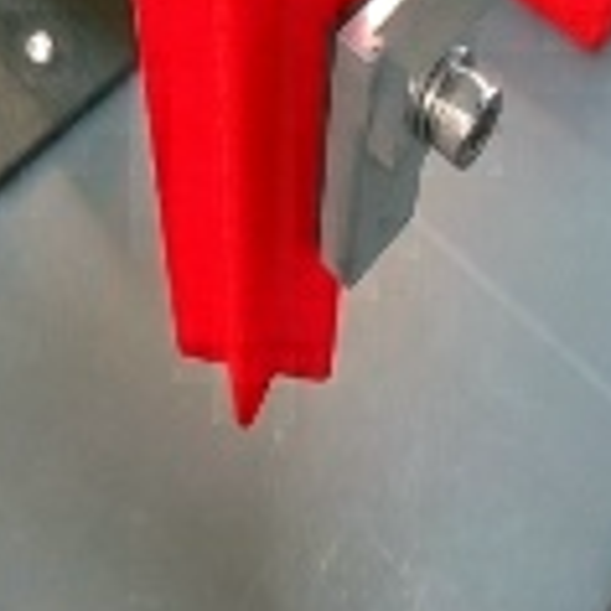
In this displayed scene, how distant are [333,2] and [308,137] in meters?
0.019

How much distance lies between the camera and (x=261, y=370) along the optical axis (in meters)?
0.152

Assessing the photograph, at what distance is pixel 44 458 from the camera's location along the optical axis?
23.0 cm

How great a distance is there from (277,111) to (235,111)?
0.010 m

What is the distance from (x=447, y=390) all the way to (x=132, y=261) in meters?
0.105

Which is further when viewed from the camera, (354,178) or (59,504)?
(59,504)

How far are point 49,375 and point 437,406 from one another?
11.7 centimetres

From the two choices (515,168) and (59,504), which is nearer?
(59,504)

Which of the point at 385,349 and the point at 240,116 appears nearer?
the point at 240,116

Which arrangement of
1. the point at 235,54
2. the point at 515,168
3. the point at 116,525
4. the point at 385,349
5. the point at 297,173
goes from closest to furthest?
the point at 235,54, the point at 297,173, the point at 116,525, the point at 385,349, the point at 515,168

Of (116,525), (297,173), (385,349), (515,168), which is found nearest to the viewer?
(297,173)

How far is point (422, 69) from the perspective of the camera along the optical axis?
0.353 feet

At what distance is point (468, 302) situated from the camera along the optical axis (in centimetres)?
26.1

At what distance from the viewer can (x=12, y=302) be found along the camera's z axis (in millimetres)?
253

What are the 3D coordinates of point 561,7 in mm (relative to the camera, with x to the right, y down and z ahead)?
(97, -85, 315)

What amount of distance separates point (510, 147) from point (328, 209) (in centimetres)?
17.7

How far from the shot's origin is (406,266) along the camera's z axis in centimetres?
26.6

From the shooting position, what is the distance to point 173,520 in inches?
8.80

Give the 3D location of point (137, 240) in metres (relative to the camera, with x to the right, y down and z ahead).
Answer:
(-0.056, -0.016, 0.266)

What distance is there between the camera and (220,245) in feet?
0.440

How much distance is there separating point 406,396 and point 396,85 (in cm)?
14.4

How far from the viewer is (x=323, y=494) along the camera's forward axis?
229 mm

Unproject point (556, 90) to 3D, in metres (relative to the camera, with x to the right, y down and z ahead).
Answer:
(0.092, -0.059, 0.305)
